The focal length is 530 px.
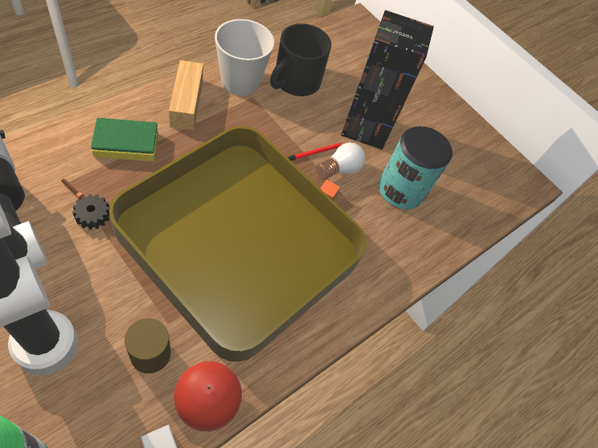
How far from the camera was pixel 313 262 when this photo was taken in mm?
723

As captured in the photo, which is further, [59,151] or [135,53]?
[135,53]

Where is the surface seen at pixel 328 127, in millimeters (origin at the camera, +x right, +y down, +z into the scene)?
(47, -157, 859)

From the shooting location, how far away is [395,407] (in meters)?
1.296

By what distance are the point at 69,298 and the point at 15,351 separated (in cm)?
9.3

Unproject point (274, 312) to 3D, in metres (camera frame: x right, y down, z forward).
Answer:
(-0.032, 0.114, 0.676)

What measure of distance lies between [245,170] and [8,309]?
0.401 metres

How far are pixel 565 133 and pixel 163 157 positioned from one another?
61.1 centimetres

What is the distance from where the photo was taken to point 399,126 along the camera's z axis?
0.887 meters

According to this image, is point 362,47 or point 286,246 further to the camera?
point 362,47

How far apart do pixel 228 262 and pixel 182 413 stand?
214 mm

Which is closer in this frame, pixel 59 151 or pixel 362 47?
pixel 59 151

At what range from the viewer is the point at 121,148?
74.2 cm

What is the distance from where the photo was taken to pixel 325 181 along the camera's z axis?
2.534ft

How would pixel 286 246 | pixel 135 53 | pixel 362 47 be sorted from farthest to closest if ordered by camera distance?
pixel 135 53, pixel 362 47, pixel 286 246

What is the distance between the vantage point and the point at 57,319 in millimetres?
594

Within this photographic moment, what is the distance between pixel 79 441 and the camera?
1.855 feet

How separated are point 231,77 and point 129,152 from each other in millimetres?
202

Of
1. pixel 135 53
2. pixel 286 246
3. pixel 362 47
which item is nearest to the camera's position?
pixel 286 246

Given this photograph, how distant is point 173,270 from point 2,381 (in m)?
0.227

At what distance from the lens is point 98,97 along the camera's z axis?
163.9 centimetres

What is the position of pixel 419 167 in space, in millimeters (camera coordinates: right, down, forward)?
(162, -76, 710)

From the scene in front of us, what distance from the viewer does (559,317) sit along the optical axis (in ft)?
4.944
